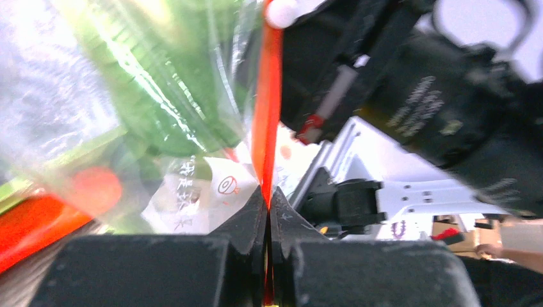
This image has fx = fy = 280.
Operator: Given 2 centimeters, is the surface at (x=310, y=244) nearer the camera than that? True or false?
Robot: false
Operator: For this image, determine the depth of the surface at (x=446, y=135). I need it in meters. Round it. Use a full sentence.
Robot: The surface at (x=446, y=135) sits 0.13 meters from the camera.
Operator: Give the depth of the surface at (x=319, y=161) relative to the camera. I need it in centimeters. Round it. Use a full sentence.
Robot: The z-distance from the camera to the surface at (x=319, y=161) is 60 centimeters.
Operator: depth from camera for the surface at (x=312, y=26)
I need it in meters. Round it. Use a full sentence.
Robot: The range from the camera to the surface at (x=312, y=26) is 0.15 meters.
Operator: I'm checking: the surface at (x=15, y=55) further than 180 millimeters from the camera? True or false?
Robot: true
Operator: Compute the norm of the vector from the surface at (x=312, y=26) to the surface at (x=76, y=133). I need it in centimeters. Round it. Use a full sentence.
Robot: The actual distance between the surface at (x=312, y=26) and the surface at (x=76, y=133) is close to 28 centimeters.
